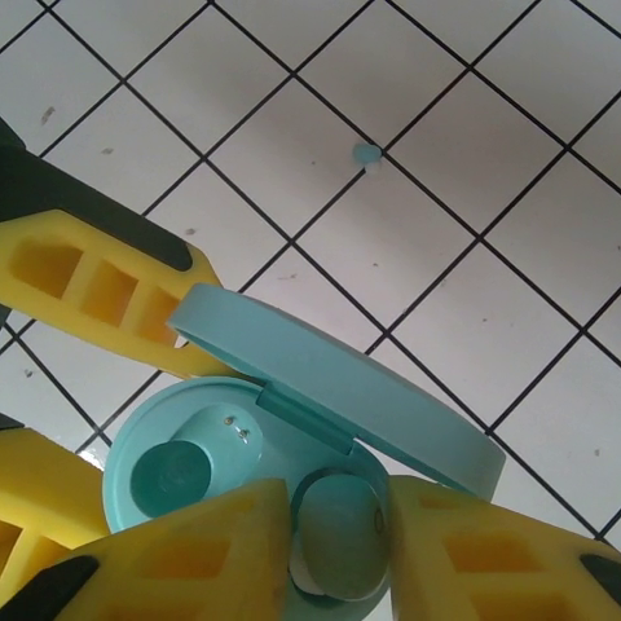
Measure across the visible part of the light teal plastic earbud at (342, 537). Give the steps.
True size ≈ 1.5 cm
Edges: (295, 537), (386, 537)
Apparent size = 386 - 295 = 91 px
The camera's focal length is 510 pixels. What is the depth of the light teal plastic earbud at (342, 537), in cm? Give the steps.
Depth = focal length * true size / apparent size = 510 * 1.5 / 91 = 8.4 cm
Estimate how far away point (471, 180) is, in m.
0.39
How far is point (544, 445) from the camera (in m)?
0.35
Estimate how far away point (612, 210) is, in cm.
37.9
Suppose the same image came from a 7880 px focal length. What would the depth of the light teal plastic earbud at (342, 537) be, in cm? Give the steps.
Depth = focal length * true size / apparent size = 7880 * 1.5 / 91 = 129.9 cm
